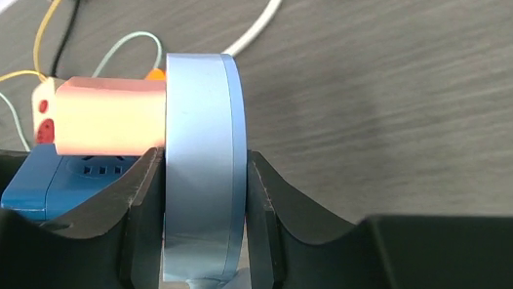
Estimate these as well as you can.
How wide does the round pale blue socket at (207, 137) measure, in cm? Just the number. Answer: 2.6
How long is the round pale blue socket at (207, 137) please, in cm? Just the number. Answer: 8.3
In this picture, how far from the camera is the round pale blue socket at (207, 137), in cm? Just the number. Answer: 12.6
